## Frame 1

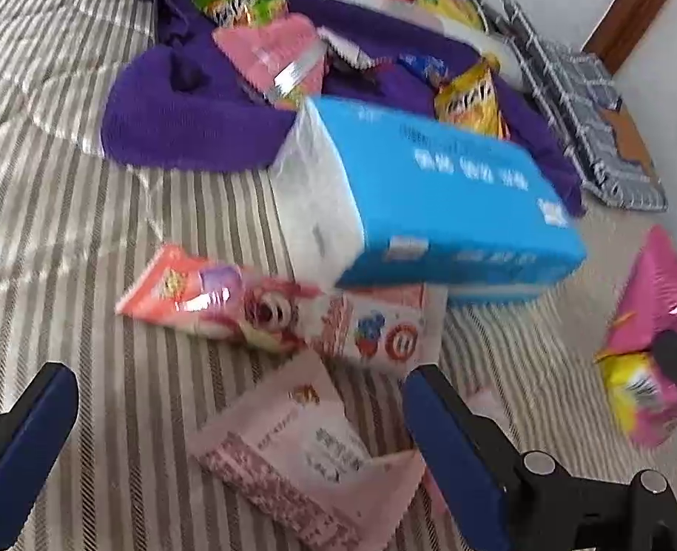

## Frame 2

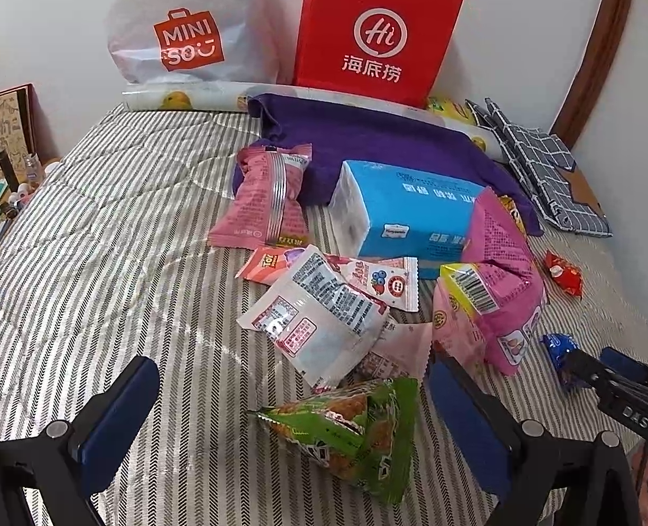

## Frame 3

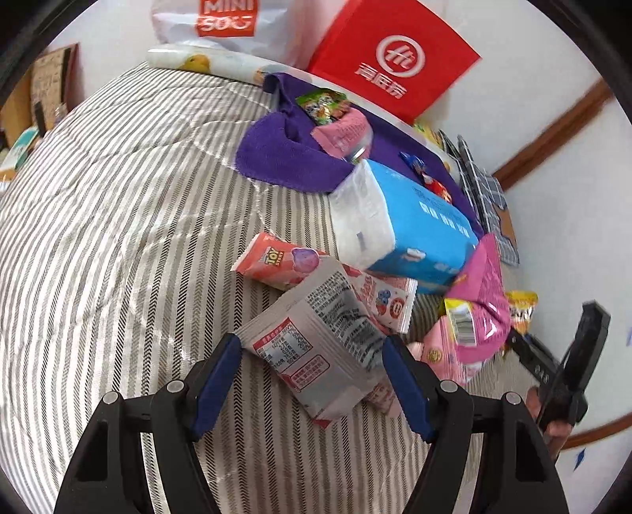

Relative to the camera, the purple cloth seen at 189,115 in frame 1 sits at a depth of 19 cm.
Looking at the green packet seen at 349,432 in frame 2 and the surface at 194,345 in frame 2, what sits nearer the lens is the green packet seen at 349,432 in frame 2.
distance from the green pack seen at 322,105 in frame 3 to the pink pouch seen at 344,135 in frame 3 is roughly 10 cm
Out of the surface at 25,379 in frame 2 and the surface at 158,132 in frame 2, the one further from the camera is the surface at 158,132 in frame 2.
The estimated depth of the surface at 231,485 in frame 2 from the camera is 13 cm.
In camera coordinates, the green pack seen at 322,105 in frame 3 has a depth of 25 cm.
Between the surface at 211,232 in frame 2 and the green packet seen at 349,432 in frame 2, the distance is 17 cm.
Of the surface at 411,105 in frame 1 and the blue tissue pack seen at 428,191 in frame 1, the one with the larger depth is the surface at 411,105 in frame 1.
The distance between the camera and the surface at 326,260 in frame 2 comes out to 20 cm.
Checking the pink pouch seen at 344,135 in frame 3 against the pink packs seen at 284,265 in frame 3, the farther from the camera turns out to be the pink pouch.
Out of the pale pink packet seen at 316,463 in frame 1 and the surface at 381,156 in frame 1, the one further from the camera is the surface at 381,156 in frame 1.
